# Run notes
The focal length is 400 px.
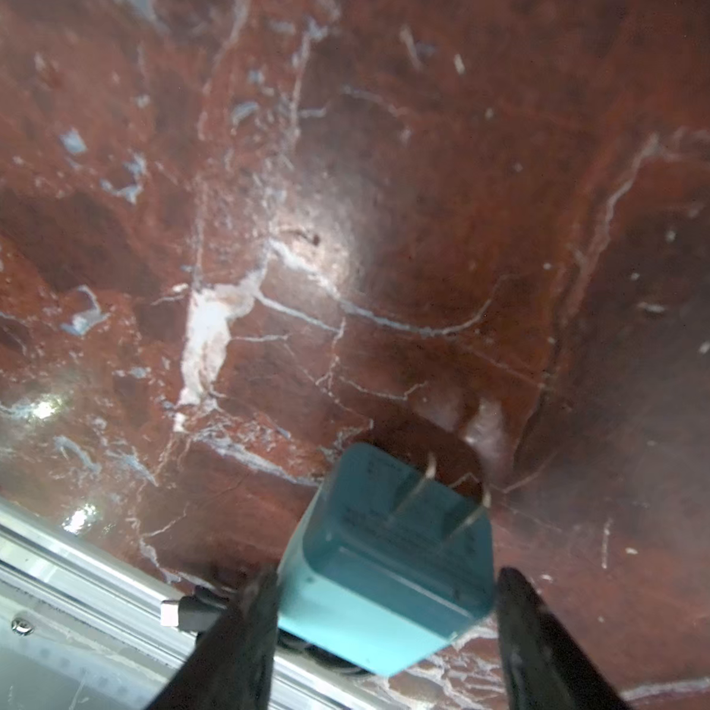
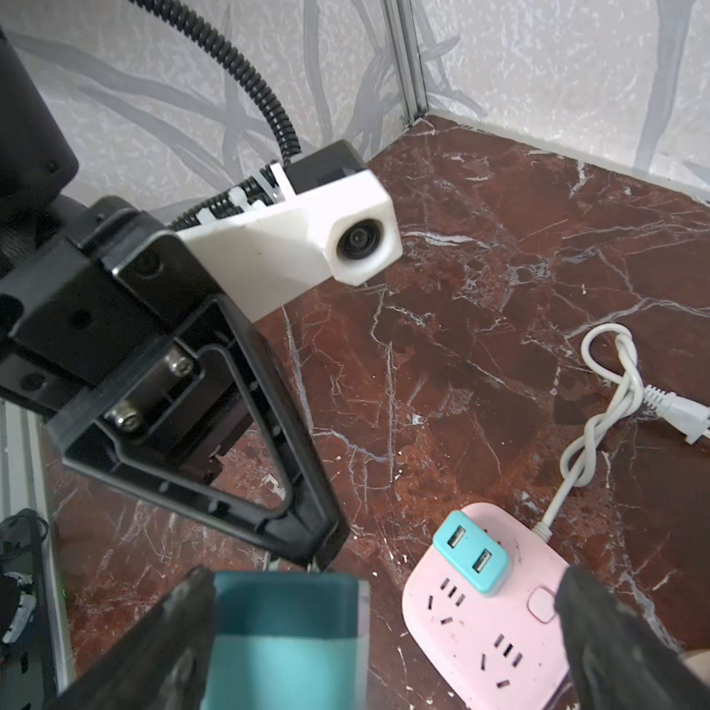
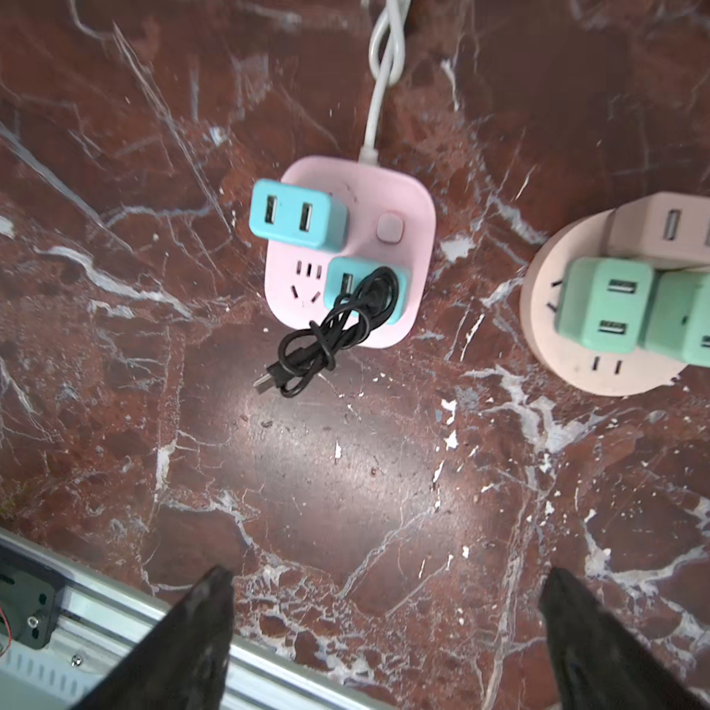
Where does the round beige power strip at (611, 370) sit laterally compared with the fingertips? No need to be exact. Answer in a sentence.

To be in line with the round beige power strip at (611, 370), the fingertips should slide 14 cm right.

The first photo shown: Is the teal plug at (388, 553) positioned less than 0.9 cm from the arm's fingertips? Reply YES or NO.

NO

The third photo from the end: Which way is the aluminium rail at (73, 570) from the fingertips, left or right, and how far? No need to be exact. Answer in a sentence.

The arm's lateral step to align the jaws with the aluminium rail at (73, 570) is 13 cm left.

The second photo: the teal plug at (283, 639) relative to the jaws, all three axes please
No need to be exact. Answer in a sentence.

For the tool tip to get to the teal plug at (283, 639), move it 2 cm left, 1 cm down and 1 cm back.

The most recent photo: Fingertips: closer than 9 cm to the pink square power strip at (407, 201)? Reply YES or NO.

NO

